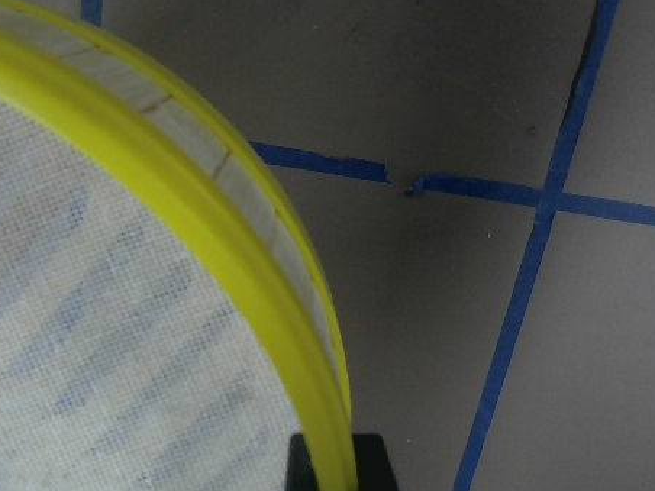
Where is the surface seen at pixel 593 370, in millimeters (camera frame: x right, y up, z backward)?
(147, -69, -383)

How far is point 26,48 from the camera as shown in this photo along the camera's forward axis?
10.4 cm

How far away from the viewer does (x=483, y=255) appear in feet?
1.172

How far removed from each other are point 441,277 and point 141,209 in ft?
0.789

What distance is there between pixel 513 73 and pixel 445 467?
22.8 cm

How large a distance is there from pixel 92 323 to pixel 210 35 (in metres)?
0.194

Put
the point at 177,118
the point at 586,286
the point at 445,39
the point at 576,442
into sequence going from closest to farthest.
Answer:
1. the point at 177,118
2. the point at 445,39
3. the point at 586,286
4. the point at 576,442

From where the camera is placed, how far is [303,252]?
0.500 feet

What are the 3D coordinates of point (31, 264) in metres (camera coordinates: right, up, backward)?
(-0.069, -0.004, -0.153)

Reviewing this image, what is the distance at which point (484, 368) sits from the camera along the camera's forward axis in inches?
15.00

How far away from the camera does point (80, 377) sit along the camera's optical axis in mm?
168

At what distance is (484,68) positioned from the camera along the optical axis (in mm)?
324

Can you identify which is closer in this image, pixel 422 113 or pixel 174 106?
pixel 174 106

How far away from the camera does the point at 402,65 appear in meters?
0.322

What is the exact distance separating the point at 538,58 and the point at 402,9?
0.070m

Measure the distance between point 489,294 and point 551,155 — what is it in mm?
80

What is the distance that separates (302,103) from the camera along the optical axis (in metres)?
0.326

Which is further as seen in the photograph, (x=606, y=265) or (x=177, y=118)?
(x=606, y=265)

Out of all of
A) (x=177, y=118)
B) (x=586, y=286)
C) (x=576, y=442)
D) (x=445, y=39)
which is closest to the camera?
(x=177, y=118)

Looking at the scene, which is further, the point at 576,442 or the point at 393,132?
the point at 576,442

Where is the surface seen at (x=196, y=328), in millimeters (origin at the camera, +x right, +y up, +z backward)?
(-31, -20, -157)

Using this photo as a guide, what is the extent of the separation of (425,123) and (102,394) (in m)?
0.217

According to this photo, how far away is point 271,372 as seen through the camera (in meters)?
0.157
